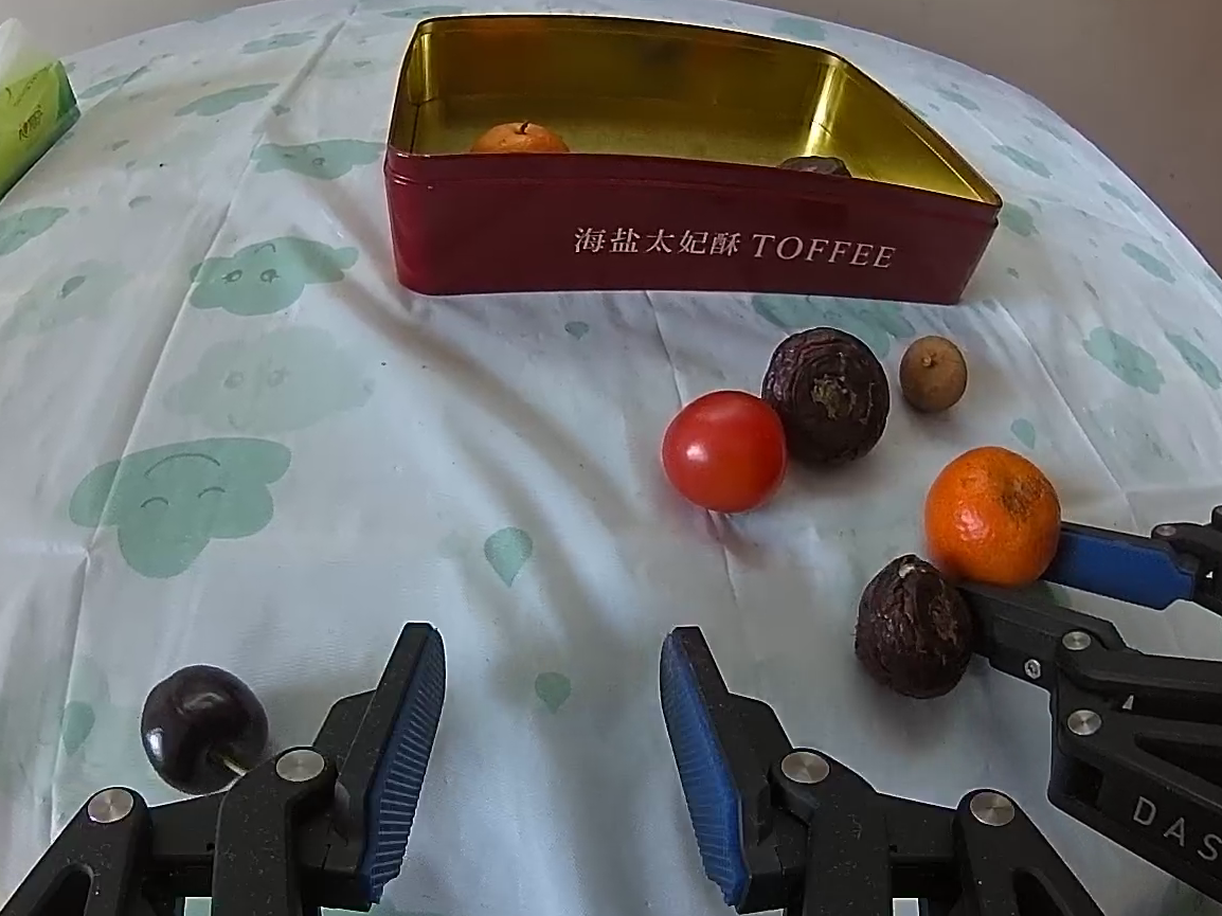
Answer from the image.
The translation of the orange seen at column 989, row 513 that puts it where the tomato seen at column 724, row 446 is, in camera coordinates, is 71 millimetres left, 17 millimetres up and 12 millimetres forward.
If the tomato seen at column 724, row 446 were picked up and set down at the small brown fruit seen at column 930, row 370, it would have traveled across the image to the right.
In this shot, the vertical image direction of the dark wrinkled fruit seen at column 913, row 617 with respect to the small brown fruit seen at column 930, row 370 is down.
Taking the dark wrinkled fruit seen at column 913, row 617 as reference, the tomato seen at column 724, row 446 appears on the left side in the photo.
